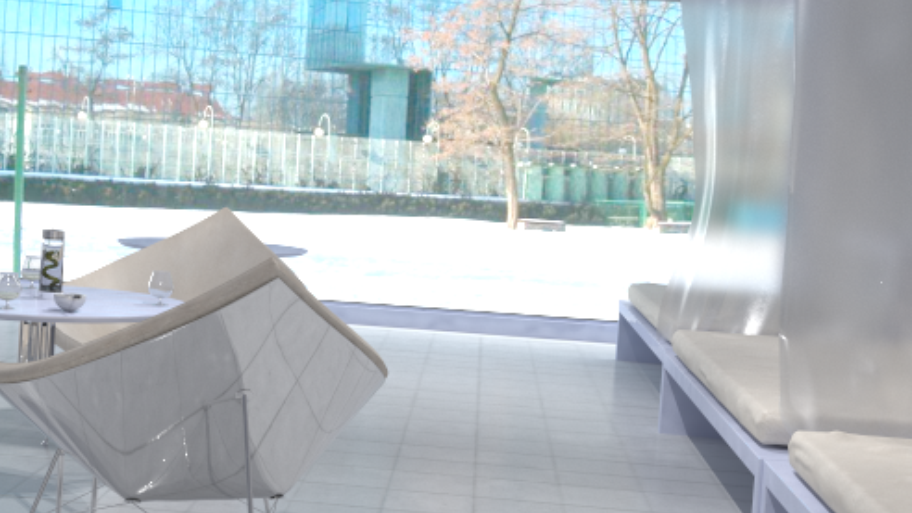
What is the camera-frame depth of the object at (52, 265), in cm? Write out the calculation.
Opposite edges: (54, 228), (51, 292)
Actual size across the line of sight ≈ 17.4 cm
Apparent size = √((54 − 51)² + (292 − 228)²) = 64 px
Focal length ≈ 1640 px
Depth = focal length × actual size / apparent size = 1640 × 17.4 / 64 = 445.9 cm
